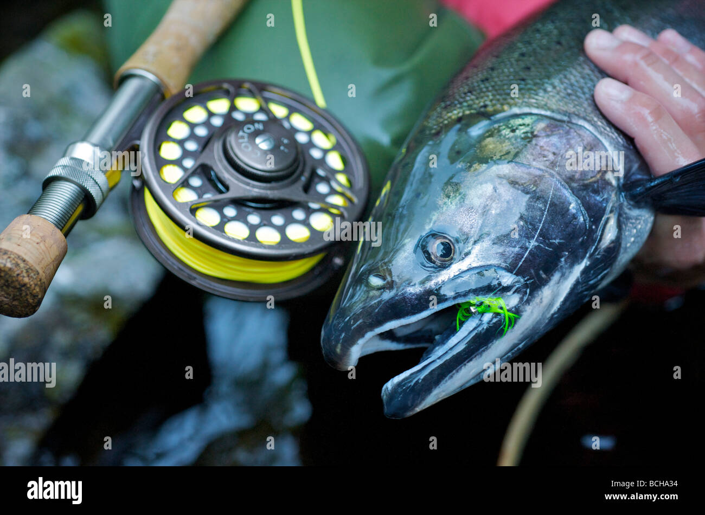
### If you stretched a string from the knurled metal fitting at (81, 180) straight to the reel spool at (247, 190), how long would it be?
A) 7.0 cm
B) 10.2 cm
A

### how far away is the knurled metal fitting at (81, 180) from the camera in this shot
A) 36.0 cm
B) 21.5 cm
A

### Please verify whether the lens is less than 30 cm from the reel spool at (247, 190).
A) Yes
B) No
B

